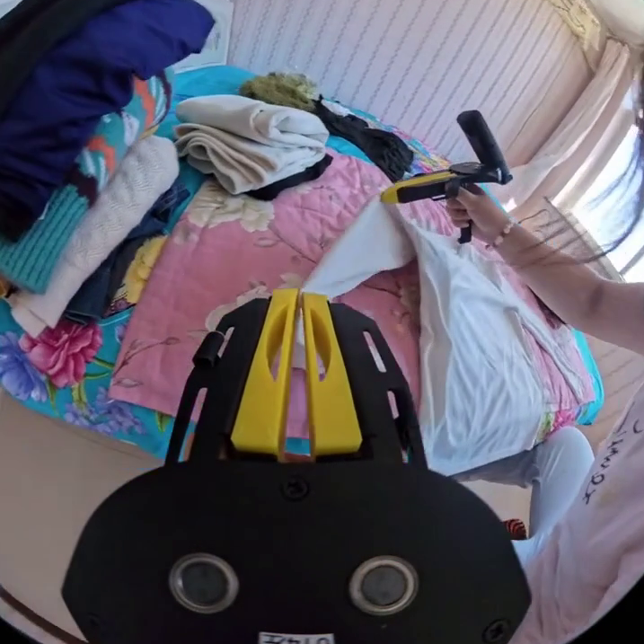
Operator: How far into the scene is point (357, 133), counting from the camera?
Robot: 37.2 inches
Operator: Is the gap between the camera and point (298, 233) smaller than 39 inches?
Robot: yes
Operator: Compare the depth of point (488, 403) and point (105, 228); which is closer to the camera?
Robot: point (105, 228)
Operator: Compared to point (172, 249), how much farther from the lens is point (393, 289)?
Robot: 5.8 inches
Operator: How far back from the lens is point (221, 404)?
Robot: 2.8 inches
